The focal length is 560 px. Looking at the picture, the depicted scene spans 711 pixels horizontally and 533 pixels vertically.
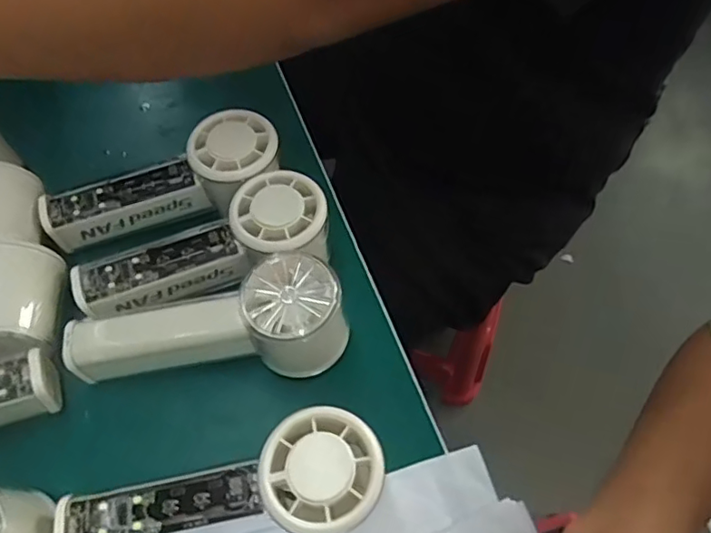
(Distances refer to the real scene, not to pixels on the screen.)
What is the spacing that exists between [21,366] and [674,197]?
1.575 meters

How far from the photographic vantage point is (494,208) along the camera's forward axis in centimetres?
59.2

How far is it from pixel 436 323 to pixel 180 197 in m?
0.385

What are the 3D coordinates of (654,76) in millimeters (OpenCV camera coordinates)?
(279, -177, 526)

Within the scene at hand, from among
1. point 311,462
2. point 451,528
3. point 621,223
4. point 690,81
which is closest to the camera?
point 311,462

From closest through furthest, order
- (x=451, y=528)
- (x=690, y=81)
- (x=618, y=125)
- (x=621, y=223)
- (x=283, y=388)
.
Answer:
(x=451, y=528) → (x=283, y=388) → (x=618, y=125) → (x=690, y=81) → (x=621, y=223)

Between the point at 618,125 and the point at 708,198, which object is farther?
the point at 708,198

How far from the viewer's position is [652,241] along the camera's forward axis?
154.1cm

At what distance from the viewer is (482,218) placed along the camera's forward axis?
0.600 m

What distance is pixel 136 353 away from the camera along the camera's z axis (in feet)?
1.027

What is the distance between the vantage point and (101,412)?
325mm

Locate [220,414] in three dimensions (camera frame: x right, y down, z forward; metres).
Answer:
(-0.080, 0.088, 0.333)

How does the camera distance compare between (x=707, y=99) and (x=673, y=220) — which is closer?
(x=707, y=99)

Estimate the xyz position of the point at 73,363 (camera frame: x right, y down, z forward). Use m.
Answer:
(-0.154, 0.053, 0.307)

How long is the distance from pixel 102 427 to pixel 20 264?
0.103 m

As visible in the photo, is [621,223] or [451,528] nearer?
[451,528]

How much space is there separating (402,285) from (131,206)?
0.340 meters

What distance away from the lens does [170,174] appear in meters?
0.362

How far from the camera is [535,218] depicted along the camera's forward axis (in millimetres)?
600

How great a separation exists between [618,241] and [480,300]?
1.063 meters

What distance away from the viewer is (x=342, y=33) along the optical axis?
316 millimetres

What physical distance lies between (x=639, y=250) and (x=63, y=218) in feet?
5.060

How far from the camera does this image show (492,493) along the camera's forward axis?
0.313m
